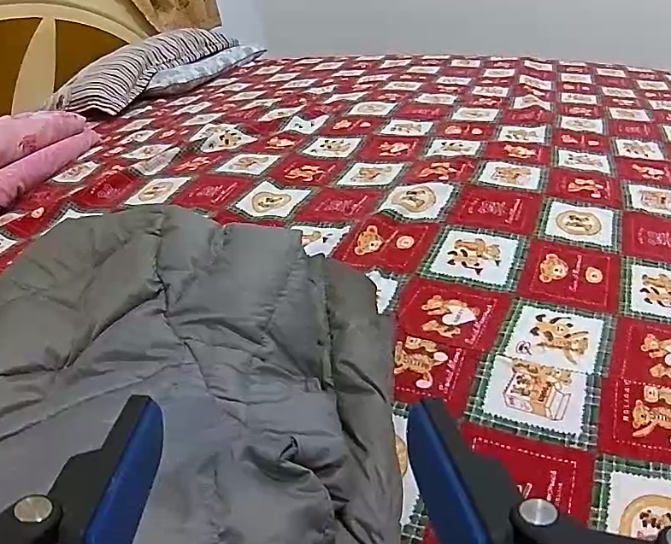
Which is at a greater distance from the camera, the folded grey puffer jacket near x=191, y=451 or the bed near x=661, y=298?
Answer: That would be the bed.
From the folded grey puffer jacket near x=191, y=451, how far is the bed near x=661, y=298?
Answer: Best guess: 39 centimetres.
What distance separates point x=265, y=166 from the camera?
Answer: It's 73 centimetres away.
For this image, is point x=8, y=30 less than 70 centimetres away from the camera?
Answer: No
